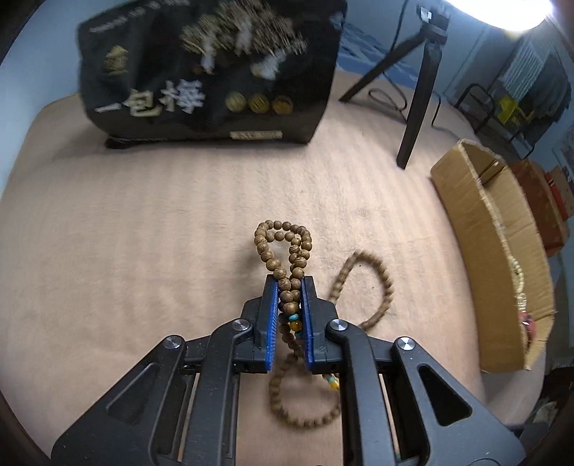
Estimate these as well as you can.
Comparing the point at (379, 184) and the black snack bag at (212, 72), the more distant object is the point at (379, 184).
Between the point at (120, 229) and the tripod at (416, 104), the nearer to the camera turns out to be the point at (120, 229).
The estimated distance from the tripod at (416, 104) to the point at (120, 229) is 12 in.
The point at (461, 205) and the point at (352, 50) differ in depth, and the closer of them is the point at (461, 205).
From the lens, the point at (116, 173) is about 6 in away.
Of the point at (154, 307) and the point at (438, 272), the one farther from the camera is the point at (438, 272).
